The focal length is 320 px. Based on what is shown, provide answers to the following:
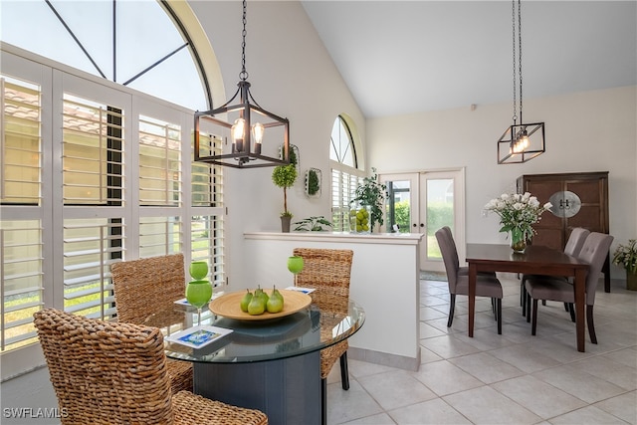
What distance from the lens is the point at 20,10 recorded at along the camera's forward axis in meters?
1.75

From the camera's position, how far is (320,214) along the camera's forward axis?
4.73 metres

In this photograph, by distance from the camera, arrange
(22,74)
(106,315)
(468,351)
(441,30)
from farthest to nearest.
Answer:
(441,30) → (468,351) → (106,315) → (22,74)

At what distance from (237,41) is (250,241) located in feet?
6.29

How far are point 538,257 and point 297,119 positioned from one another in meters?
3.11

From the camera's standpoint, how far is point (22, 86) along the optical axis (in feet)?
5.43

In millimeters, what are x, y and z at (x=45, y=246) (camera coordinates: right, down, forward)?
(-1458, 181, 1723)

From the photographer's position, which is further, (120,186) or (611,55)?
(611,55)

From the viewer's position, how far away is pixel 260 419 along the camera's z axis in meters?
1.23

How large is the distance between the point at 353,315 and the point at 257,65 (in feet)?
9.23

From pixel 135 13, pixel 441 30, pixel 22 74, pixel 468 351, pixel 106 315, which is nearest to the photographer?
pixel 22 74

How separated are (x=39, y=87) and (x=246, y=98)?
3.74ft

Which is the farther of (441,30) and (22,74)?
(441,30)

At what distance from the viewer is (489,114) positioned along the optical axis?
236 inches

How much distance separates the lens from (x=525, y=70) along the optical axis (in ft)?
16.7

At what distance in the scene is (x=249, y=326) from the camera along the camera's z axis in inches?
56.2

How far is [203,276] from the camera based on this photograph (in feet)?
5.22

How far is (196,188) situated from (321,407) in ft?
6.27

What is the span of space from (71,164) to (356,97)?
5278mm

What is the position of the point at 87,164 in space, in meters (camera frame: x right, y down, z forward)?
(-1.41, -0.29, 1.96)

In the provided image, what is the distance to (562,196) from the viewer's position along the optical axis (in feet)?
16.8

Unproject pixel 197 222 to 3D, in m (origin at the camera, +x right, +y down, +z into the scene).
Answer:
(-1.01, 0.08, 2.70)

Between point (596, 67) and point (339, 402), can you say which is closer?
point (339, 402)
